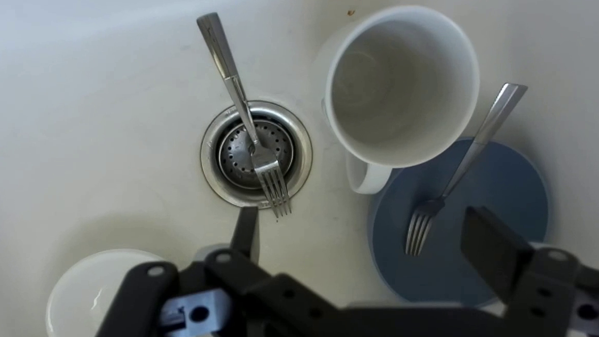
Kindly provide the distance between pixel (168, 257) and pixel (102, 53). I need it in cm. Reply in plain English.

From pixel (168, 257) to pixel (102, 53) it is 21 cm.

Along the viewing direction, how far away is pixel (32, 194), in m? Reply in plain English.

The camera is separated from pixel (32, 194) by 0.35 m.

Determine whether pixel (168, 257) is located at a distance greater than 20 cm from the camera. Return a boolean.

true

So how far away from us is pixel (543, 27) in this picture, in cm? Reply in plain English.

Pixel (543, 27) appears at a camera distance of 38 cm.

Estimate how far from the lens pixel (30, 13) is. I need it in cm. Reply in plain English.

Pixel (30, 13) is at a depth of 31 cm.

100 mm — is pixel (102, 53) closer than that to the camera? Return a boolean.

false

